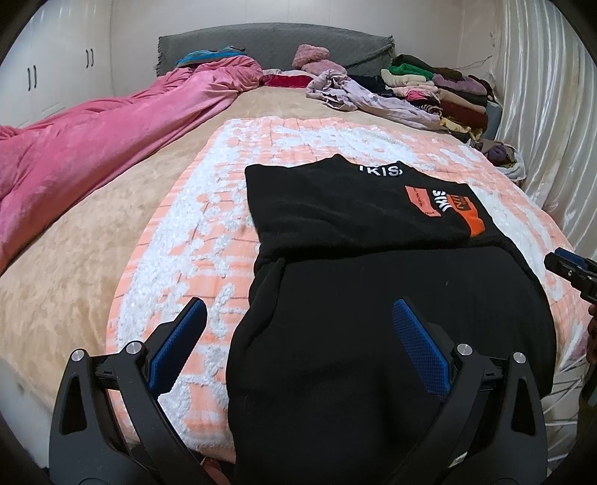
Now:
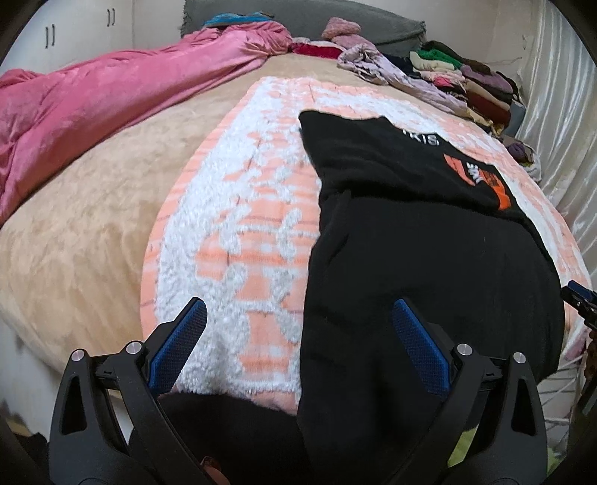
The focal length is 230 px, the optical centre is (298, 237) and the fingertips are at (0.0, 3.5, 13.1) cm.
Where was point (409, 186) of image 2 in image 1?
[352, 242]
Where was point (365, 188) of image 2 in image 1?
[300, 253]
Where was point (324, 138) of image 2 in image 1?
[265, 197]
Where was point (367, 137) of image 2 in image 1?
[311, 187]
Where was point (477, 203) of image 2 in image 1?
[439, 240]
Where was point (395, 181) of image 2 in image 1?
[335, 239]
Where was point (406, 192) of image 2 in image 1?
[348, 249]
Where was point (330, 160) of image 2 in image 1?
[266, 224]
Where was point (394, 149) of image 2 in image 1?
[340, 197]
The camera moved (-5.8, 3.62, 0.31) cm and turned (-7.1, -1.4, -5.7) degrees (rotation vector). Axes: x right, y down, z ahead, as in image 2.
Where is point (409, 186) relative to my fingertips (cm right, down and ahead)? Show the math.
In image 1: (352, 242)
Lens distortion: too large to triangulate
Depth ≈ 22.2 cm
Right of the camera ≈ 11.9 cm
Down from the camera ≈ -5.5 cm
From the fingertips = (right, down, depth) − fingertips = (11.9, -5.5, 22.2) − (0.0, 3.5, 13.1) = (11.9, -9.0, 9.1) cm
Is that point where the fingertips would close? no
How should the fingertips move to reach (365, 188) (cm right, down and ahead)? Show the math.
In image 1: (300, 253)
Lens distortion: small
Corrected for the turn = (300, 253) rotated by (7.1, 1.4, 5.7) degrees = (305, 225)
Shift in x = 305 − 365 = -60 px
Pixels from centre = 305 − 298 = 7 px
Depth = (focal length × move right − pixels from centre × move ahead) / shift = (230 × (-5.8) − 7 × 0.31) / (-60) = (-1334 − 2.17) / (-60) = -1336.17 / (-60) = 22.3 cm
Right of the camera ≈ 6.8 cm
Down from the camera ≈ -5.0 cm
From the fingertips = (right, down, depth) − fingertips = (6.8, -5.0, 22.3) − (0.0, 3.5, 13.1) = (6.8, -8.5, 9.2) cm
Is that point where the fingertips would close? no
